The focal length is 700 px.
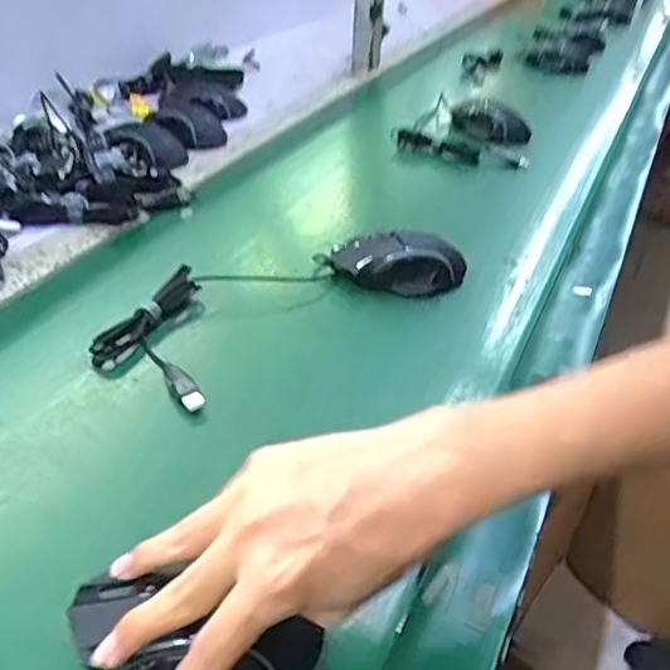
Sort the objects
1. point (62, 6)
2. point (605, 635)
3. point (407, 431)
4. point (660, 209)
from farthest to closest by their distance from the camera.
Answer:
point (660, 209), point (62, 6), point (605, 635), point (407, 431)

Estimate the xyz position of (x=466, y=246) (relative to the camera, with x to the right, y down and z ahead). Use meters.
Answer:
(0.188, -0.127, 1.004)

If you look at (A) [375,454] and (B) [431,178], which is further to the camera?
(B) [431,178]

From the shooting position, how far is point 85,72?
54.80 inches

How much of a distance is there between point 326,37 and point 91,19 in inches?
21.19

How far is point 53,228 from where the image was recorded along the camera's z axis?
2.173 feet

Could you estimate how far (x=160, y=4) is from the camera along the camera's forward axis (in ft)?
4.259

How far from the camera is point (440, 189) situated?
915mm

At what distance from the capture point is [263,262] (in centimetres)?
118.3

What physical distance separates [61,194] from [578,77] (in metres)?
0.872

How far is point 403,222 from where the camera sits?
1.005 metres

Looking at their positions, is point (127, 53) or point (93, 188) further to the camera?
point (127, 53)

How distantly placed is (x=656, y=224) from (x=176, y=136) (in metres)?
2.313

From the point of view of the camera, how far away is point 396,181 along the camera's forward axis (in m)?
0.948

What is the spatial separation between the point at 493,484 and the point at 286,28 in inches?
41.20

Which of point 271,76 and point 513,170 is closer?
point 513,170

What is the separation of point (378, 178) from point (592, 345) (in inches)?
18.47

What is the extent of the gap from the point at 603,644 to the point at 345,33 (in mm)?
1001

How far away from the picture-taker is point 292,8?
1144mm

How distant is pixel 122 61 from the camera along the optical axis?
1.371 metres

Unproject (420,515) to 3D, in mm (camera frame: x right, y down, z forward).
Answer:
(36, 76, 293)

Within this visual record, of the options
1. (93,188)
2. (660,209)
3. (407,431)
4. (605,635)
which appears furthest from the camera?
(660,209)

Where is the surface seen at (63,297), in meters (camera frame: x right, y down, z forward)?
(-0.229, -0.031, 0.592)
